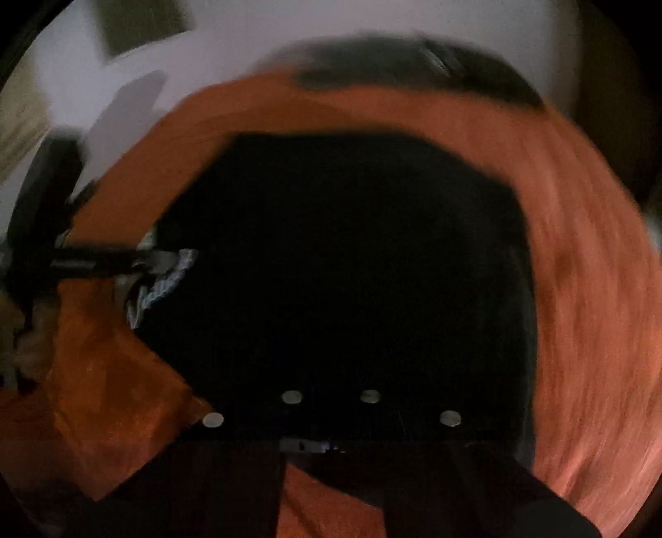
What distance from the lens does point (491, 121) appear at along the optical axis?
257mm

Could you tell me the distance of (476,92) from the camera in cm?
33.3

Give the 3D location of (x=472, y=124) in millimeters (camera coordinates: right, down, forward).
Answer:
(188, -202, 253)

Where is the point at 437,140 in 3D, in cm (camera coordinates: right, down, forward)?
(12.0, -15.3, 23.6)

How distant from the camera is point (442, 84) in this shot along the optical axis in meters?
0.36

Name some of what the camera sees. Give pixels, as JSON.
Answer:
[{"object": "white wall", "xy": [289, 37]}]

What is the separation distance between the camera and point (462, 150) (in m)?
0.22

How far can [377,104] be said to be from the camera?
0.33m

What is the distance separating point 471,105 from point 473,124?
94 millimetres

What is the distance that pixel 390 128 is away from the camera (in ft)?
0.87

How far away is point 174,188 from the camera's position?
0.977 ft

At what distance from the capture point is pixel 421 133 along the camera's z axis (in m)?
0.25
